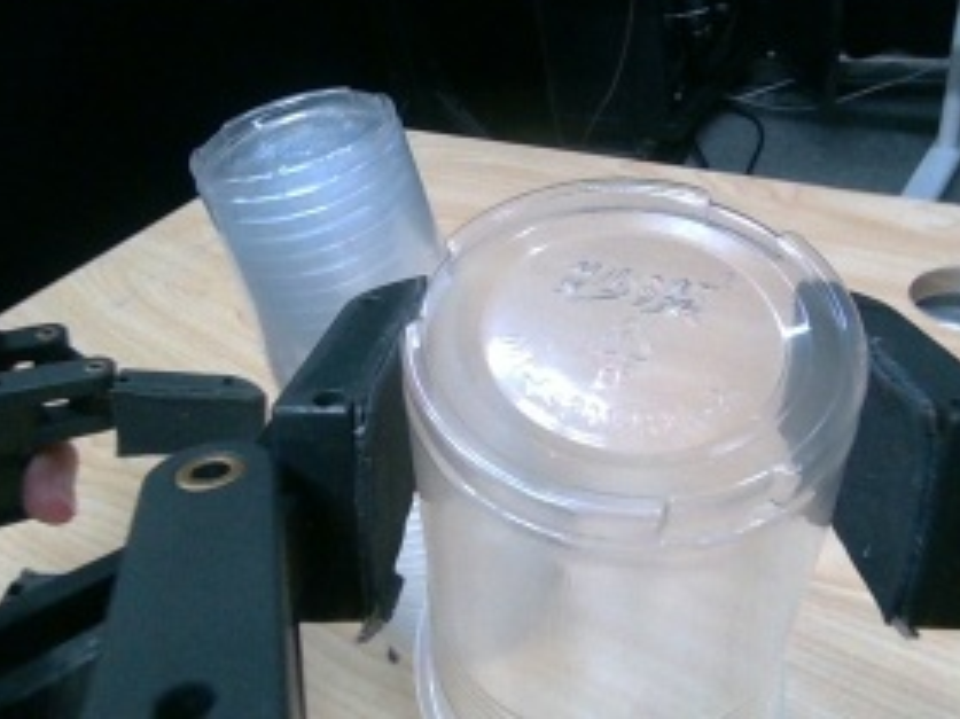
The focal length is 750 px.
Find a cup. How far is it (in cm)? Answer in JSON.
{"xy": [311, 194], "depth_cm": 16.4}
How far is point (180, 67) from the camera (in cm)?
119.1
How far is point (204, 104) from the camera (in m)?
1.246
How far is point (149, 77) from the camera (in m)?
1.155
